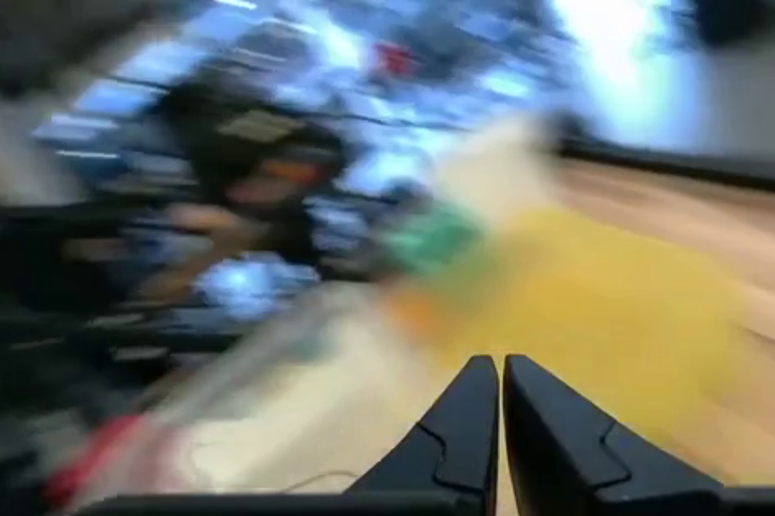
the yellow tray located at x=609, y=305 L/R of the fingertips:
right
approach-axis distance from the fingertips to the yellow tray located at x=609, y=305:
30.4 cm
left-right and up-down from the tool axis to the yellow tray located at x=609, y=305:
right 11.0 cm, then down 10.4 cm
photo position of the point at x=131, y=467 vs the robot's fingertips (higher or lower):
lower
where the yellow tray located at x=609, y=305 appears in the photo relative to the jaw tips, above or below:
above
